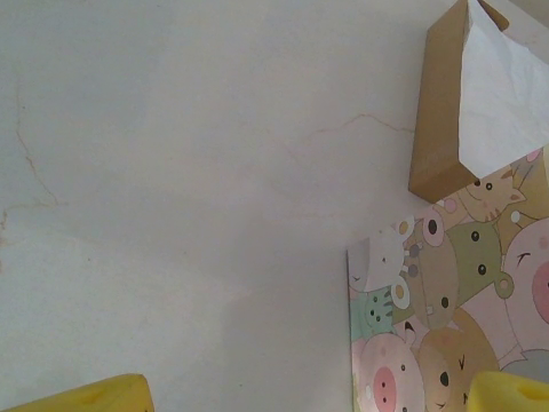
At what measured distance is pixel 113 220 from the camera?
0.269m

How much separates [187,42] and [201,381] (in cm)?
23.4

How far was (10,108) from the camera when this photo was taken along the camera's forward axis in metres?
0.268

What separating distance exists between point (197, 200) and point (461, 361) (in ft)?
0.599

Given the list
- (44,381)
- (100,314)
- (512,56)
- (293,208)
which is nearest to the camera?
(44,381)

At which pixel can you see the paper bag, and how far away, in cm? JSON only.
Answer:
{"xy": [485, 333], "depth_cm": 20.4}

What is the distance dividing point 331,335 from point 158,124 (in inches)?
7.17

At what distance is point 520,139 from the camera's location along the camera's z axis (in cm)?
40.1

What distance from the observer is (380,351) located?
27.4 cm

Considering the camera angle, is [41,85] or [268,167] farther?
[268,167]

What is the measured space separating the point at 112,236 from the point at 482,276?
20.2 cm

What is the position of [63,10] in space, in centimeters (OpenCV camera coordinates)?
(-13.6, -12.6, 30.4)

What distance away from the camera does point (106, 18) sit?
12.39 inches

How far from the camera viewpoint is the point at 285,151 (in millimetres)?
339

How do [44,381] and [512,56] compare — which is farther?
[512,56]

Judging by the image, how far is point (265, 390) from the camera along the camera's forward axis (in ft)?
0.884

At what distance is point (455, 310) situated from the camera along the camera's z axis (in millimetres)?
223

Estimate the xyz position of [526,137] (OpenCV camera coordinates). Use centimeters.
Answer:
(23.5, -6.4, 40.6)
